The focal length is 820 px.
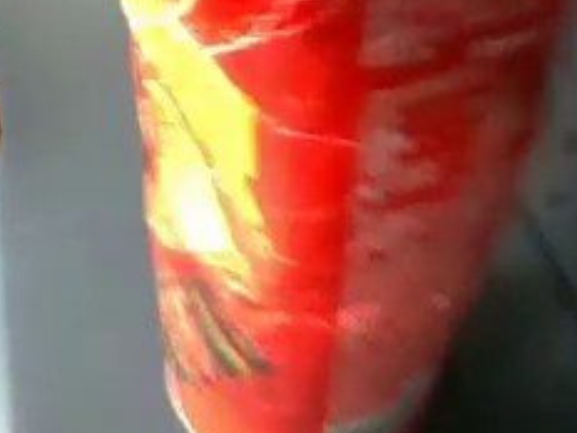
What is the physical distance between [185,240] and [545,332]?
13.4cm

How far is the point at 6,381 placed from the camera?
22.9 cm

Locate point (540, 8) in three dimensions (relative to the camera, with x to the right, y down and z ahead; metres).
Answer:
(0.028, -0.023, 0.089)

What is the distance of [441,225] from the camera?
0.116 meters

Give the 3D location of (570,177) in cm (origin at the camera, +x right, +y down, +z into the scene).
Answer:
(7.3, -1.0, 21.3)

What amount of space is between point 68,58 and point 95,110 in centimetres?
2.9

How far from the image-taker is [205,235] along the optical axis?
123 millimetres

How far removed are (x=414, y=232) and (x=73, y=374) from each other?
0.480 feet

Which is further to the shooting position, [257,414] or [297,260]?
[257,414]

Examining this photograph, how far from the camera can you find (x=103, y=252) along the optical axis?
0.826 ft

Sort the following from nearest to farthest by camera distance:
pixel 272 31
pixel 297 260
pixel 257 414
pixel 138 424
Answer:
pixel 272 31 < pixel 297 260 < pixel 257 414 < pixel 138 424

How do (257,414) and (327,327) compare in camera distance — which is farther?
(257,414)

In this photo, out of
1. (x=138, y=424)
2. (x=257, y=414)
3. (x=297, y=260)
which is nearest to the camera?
(x=297, y=260)

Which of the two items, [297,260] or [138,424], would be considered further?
[138,424]

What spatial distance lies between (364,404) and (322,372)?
0.065ft

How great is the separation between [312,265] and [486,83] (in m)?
0.039

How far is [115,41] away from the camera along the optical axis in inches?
11.70

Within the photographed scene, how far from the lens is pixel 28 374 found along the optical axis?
0.230m

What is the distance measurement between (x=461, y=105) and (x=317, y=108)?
0.057 feet

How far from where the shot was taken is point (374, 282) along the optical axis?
123 millimetres

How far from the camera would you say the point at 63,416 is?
224mm

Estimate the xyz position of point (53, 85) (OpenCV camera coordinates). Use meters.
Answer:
(-0.085, -0.047, 0.287)

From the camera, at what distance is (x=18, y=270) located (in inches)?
9.76
